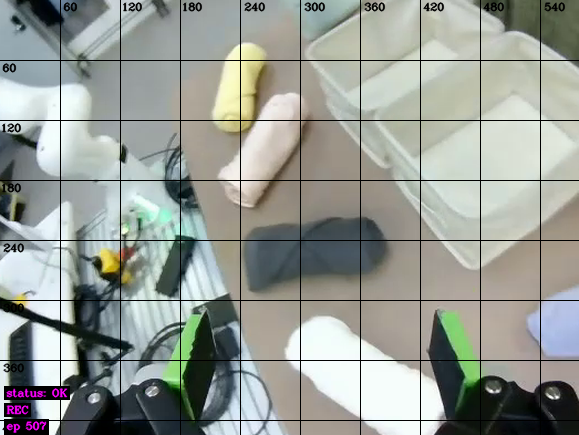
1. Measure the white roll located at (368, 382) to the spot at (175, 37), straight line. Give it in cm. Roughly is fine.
351
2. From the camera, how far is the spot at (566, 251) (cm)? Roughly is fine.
46
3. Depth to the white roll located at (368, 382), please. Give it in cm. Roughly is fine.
44
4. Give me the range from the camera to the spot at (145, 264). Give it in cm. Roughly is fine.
99
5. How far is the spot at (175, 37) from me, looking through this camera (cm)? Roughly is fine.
324
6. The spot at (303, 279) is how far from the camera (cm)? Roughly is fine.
62
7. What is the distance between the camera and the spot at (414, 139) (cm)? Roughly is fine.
59
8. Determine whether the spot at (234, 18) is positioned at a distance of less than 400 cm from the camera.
Yes
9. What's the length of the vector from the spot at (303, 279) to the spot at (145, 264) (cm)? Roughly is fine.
54
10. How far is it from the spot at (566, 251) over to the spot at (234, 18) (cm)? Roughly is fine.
310
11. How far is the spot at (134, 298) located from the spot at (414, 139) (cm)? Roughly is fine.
76
